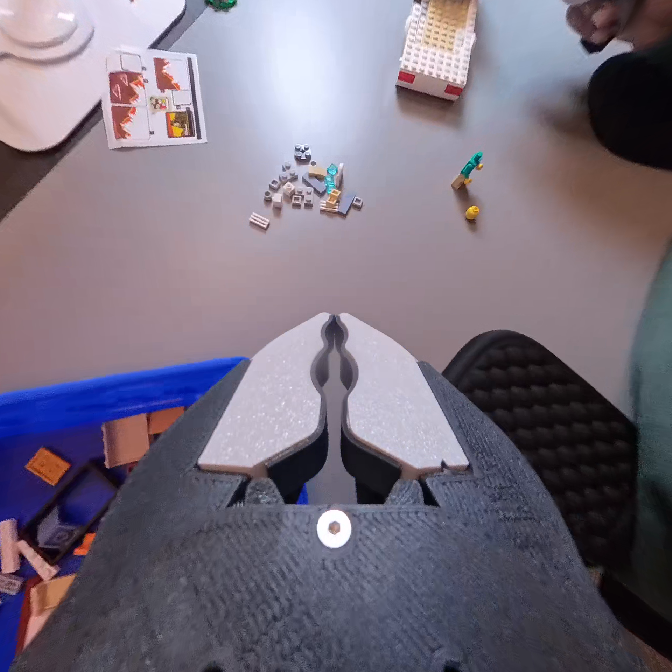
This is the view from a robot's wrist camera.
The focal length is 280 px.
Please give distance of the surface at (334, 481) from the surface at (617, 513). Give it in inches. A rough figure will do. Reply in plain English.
Just about 9 inches.
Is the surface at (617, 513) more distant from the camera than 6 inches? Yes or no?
Yes
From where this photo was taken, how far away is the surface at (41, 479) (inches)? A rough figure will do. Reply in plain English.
That's 8 inches.
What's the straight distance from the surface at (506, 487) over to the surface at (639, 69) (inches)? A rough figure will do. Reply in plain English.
approx 19 inches
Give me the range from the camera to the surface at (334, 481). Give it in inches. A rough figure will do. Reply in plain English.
About 9 inches from the camera.
